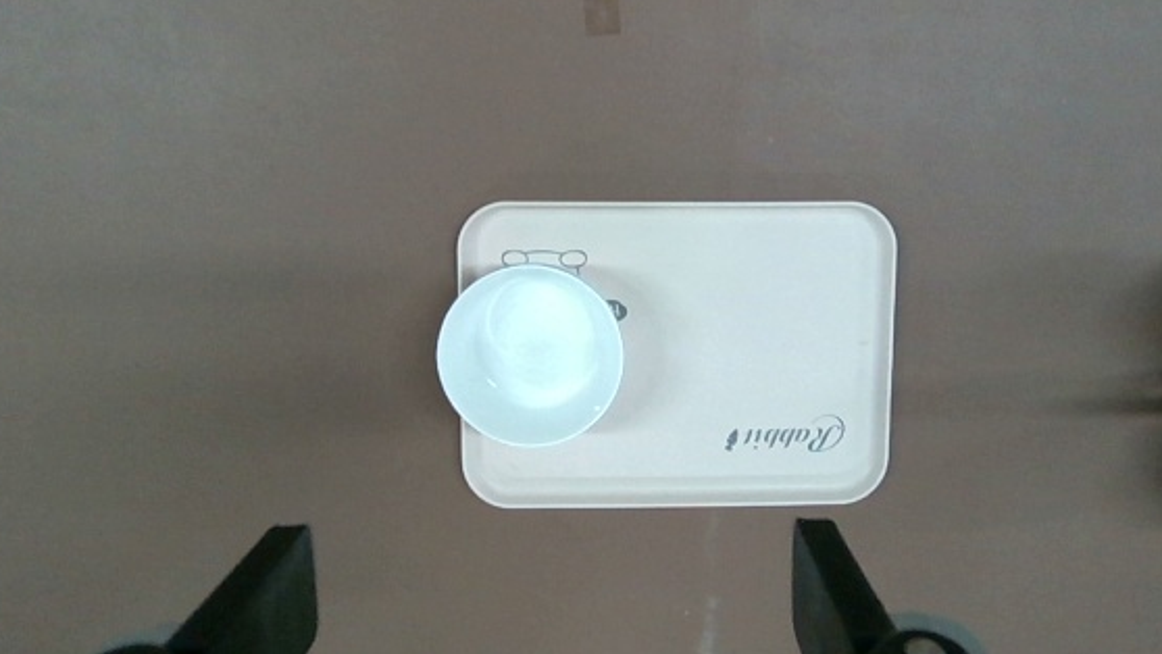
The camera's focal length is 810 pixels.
Q: Which direction, right or left, gets the white bowl @ (x=532, y=357) over to the cream tray @ (x=769, y=328)?
A: Right
Q: Please say whether the white bowl @ (x=532, y=357) is too wide for gripper fingers that open to 50 millimetres. True or false?
A: True
